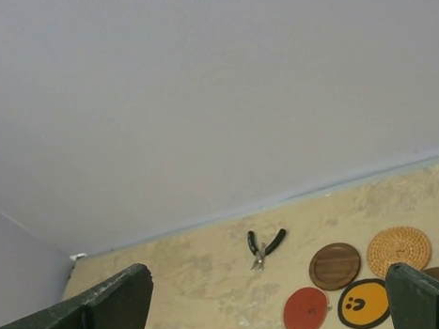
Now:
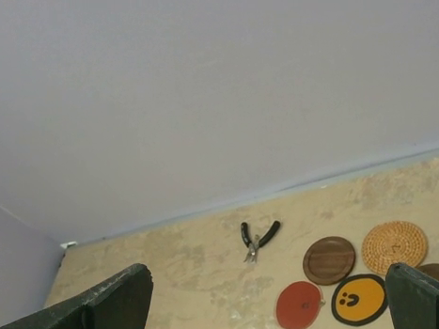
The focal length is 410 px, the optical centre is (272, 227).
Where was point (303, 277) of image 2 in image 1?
[309, 283]
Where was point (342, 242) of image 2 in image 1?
[347, 248]
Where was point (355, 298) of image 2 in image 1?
[361, 302]
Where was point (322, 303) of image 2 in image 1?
[329, 308]
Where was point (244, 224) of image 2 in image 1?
[251, 232]
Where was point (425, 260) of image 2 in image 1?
[429, 264]
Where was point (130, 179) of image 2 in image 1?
[138, 190]
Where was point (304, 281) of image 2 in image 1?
[310, 287]
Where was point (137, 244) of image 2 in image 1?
[145, 255]
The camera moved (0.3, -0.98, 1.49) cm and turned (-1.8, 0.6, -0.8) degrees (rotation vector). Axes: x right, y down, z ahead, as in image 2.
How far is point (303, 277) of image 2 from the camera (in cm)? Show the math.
Match in image 1: (309, 283)
Lens distortion: small
Without the rotation = (309, 283) rotated by (1.8, -0.6, 0.8) degrees = (304, 270)
Shift in y = 270 - 277 = -7 px, too small to triangulate
Depth by eye ≈ 68.3 cm
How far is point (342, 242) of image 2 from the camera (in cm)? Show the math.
Match in image 1: (347, 248)
Lens distortion: small
Without the rotation = (347, 248) rotated by (1.8, -0.6, 0.8) degrees = (342, 236)
Shift in y = 236 - 242 = -6 px, too small to triangulate
Depth by eye ≈ 68.1 cm
